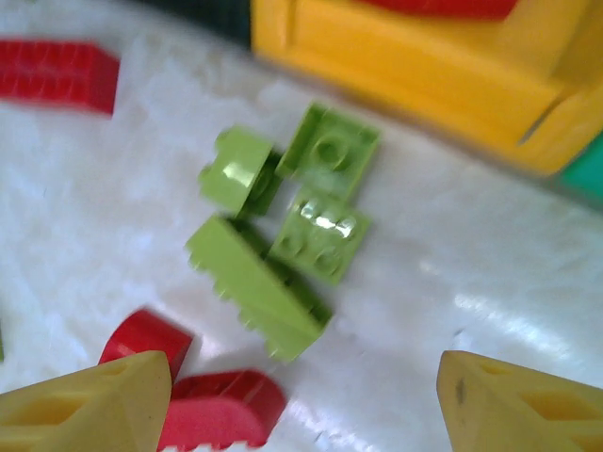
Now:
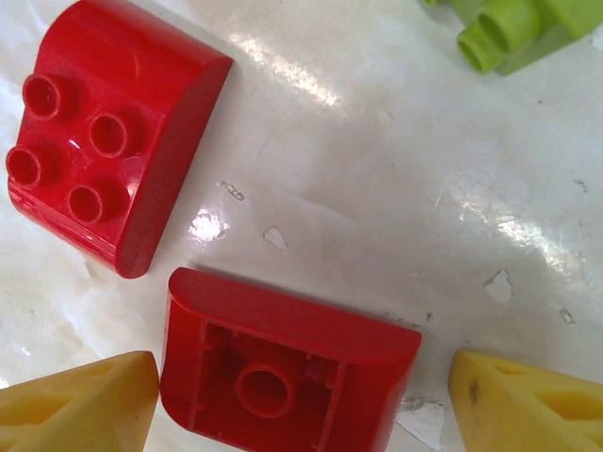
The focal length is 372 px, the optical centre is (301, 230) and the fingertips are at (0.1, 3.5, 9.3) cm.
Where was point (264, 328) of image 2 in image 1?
out of view
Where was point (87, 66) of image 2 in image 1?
[130, 347]
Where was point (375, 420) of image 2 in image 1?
out of view
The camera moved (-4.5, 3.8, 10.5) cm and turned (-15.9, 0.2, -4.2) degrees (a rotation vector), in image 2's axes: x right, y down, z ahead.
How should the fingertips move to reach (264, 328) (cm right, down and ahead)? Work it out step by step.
Same point in image 1: out of view, so can't triangulate
Depth ≈ 7.9 cm
Right of the camera = (x − centre x) × depth ÷ focal length = (264 − 301) × 7.9 ÷ 372 = -0.8 cm
Down from the camera = (y − centre y) × depth ÷ focal length = (328 − 230) × 7.9 ÷ 372 = 2.1 cm
Offset = (right, down, depth) − fingertips = (-0.8, 2.1, 7.9) − (0.1, 3.5, 9.3) = (-0.9, -1.4, -1.4) cm
Would the fingertips close on that exact spot? no
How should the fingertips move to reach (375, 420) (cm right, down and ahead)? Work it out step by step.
Same point in image 1: out of view, so can't triangulate
Depth ≈ 7.9 cm
Right of the camera = (x − centre x) × depth ÷ focal length = (375 − 301) × 7.9 ÷ 372 = 1.6 cm
Down from the camera = (y − centre y) × depth ÷ focal length = (420 − 230) × 7.9 ÷ 372 = 4.0 cm
Offset = (right, down, depth) − fingertips = (1.6, 4.0, 7.9) − (0.1, 3.5, 9.3) = (1.5, 0.5, -1.4) cm
Would the fingertips close on that exact spot? yes
